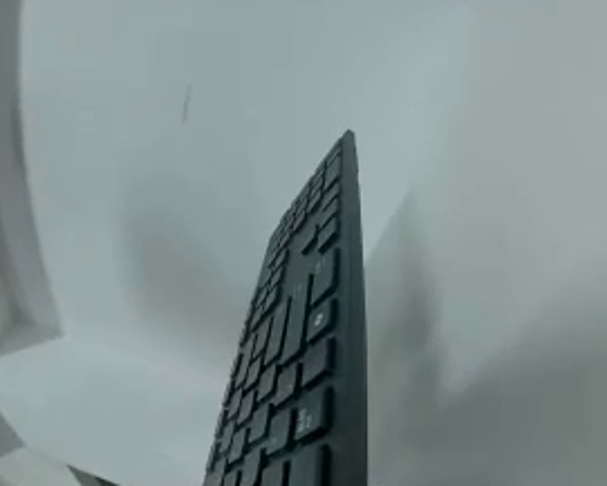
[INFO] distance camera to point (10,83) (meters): 0.409
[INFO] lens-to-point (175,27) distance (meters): 0.374
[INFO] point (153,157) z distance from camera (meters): 0.460
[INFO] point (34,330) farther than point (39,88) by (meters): 0.282
